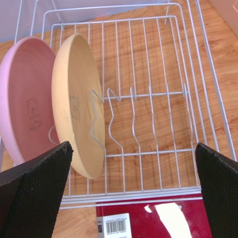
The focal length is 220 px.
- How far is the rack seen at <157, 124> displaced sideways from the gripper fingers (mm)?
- 45mm to the right, roughly.
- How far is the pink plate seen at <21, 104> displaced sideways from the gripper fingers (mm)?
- 143mm to the left, roughly.
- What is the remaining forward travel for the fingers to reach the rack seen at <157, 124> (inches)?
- About 7.0in.
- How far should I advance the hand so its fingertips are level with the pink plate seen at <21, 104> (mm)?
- 108mm more.
